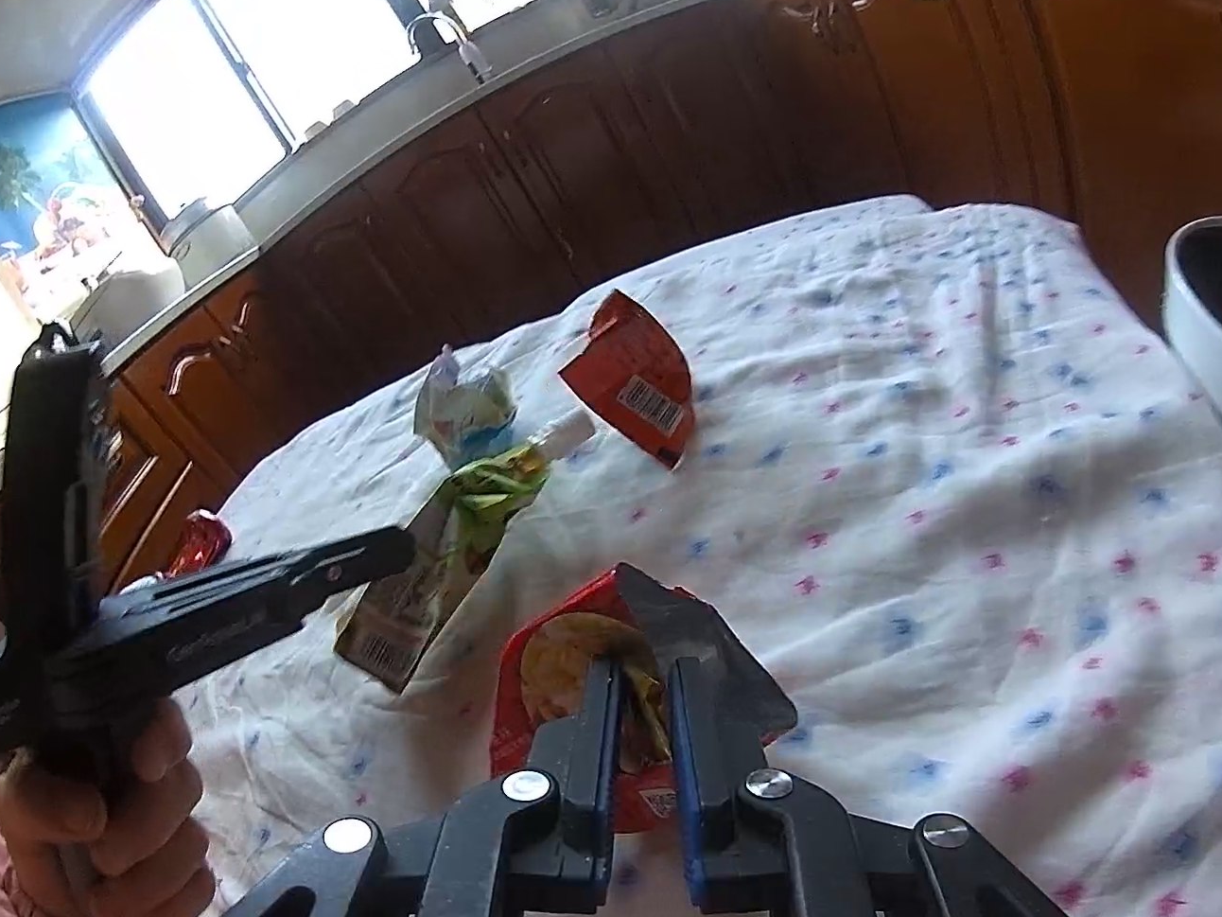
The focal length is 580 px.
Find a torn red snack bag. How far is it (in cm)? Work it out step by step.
Location: (633, 378)
Edges: (588, 337), (694, 416)
Span in pixels = √((694 − 588)² + (416 − 337)²) = 132 px
True span ≈ 5.7 cm
Depth = focal length × true span ÷ span in pixels = 580 × 5.7 ÷ 132 = 25.0 cm
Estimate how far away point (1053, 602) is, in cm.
13.2
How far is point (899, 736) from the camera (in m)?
0.132
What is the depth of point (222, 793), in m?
0.232
